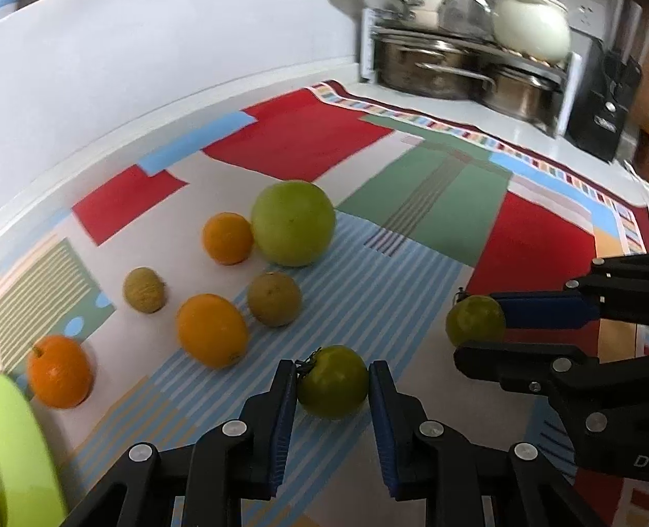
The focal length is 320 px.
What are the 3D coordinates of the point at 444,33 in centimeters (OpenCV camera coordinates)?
(20.6, -41.3, 42.1)

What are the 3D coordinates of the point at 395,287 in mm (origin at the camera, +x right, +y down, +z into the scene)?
(41, 14, 177)

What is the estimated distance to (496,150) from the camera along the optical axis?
334mm

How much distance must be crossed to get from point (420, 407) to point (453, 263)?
125 millimetres

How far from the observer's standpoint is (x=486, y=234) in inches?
8.41

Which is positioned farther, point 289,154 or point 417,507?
point 289,154

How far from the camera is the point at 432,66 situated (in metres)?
0.45

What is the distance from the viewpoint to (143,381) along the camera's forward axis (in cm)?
13.5

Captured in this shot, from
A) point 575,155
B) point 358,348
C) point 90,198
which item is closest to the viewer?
point 358,348

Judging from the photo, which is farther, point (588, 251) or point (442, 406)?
point (588, 251)

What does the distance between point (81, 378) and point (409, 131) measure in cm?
40.1

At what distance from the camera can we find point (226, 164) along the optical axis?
0.983 feet

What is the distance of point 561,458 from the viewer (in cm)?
9.7

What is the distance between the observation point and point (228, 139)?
33.6 cm

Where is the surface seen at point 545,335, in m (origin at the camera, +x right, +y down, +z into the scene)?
(0.125, 0.038, 0.145)

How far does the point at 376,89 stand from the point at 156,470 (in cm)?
62.8

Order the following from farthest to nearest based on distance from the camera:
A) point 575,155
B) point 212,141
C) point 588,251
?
point 575,155
point 212,141
point 588,251

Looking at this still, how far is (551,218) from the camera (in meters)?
0.23

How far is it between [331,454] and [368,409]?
0.03 m

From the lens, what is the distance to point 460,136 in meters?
0.36

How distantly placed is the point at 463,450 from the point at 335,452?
6.6 centimetres

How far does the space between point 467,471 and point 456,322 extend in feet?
0.26

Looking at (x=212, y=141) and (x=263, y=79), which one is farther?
(x=263, y=79)
